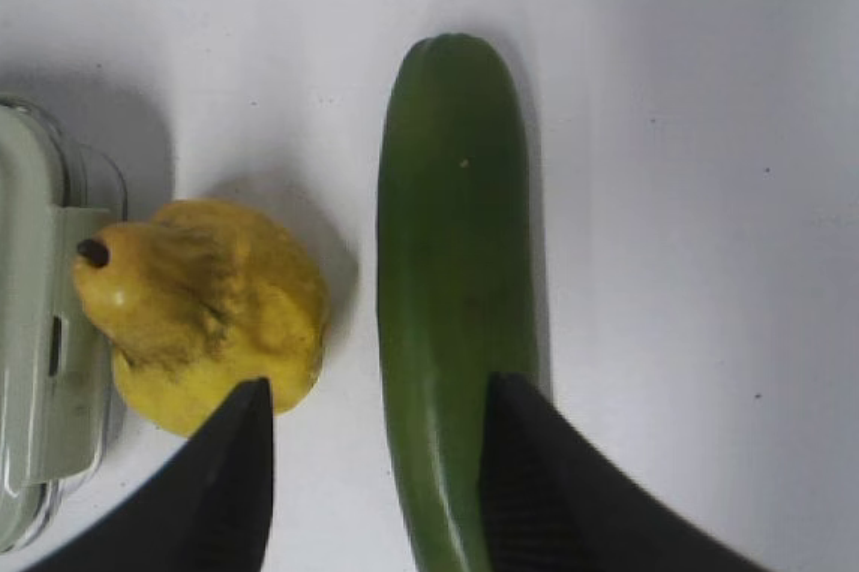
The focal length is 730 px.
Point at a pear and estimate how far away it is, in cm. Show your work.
Pixel: (206, 315)
Endpoints: (113, 347), (323, 274)
Apparent span = √((323 - 113)² + (347 - 274)²) = 222 px
True span ≈ 6.6 cm
Distance from the camera = focal length · true span / apparent span = 730 · 6.6 / 222 = 21.7 cm
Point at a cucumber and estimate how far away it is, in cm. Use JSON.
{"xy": [451, 315], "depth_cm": 20.1}
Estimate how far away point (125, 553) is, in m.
0.071
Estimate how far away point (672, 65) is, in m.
0.223
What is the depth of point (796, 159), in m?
0.214
